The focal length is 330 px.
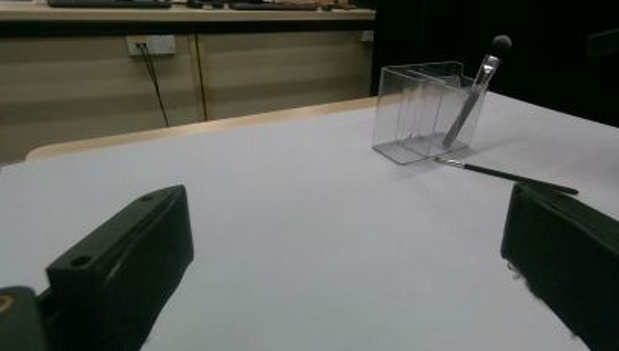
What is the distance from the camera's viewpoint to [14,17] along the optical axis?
0.801 metres

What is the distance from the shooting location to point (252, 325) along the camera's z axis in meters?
0.196

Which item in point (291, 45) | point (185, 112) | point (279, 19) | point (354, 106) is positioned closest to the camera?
point (354, 106)

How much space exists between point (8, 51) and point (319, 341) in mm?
1406

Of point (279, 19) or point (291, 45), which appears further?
point (291, 45)

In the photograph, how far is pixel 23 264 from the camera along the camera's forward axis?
23.2 cm

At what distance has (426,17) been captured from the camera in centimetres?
124.9

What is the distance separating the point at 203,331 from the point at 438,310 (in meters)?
0.145

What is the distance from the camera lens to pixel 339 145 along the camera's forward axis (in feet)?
1.394

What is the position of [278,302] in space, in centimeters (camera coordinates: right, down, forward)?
(-2.0, 8.1, 21.1)

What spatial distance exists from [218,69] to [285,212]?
135.0 cm

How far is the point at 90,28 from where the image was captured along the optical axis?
862 mm

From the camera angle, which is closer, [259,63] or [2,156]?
[2,156]

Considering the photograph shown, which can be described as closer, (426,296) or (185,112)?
(426,296)

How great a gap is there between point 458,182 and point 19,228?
40.3 cm

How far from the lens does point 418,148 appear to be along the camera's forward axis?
381mm

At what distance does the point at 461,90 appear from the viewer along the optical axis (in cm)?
36.9

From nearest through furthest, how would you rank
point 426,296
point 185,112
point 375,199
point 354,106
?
point 426,296 → point 375,199 → point 354,106 → point 185,112

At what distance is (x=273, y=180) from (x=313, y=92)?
1531 millimetres

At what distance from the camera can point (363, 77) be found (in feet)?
6.393

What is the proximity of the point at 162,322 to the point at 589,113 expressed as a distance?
1.072 metres

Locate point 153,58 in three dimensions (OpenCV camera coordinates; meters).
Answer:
(-0.621, -0.464, 1.319)

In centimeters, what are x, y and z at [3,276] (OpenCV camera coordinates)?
(-20.3, 6.7, 22.2)
